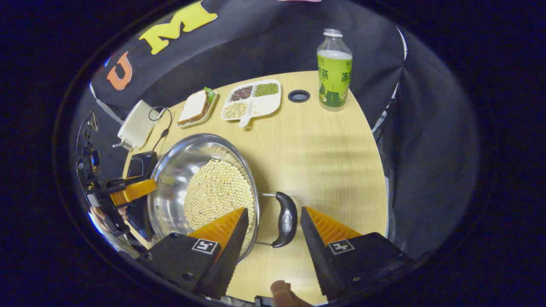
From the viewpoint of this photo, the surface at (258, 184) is 24 cm away.
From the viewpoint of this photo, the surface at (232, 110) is 33 cm away.
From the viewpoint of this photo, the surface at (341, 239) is 7 cm away.
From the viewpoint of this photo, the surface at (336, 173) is 22 cm away.
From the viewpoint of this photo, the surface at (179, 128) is 40 cm away.
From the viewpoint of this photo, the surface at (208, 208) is 24 cm away.
